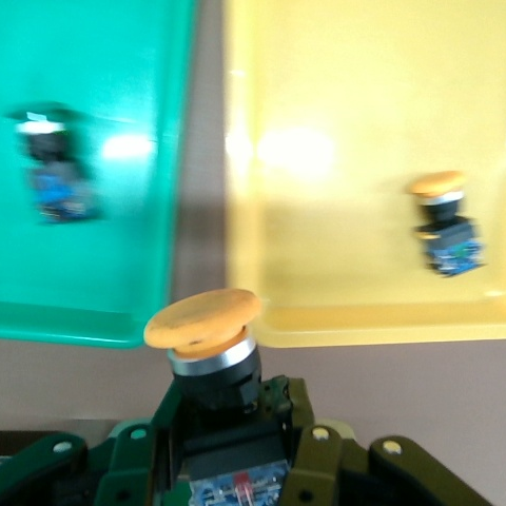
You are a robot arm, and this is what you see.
Q: Which side of centre would the green tray at (16,276) appear on in a copy of this photo wrongly mirrored left-to-right once, right or left?
a: left
b: right
A: b
Q: Suppose the arm on whichever side of the frame is closer handles the green tray at (16,276). Is that the right-side arm?
a: no
b: yes
A: a
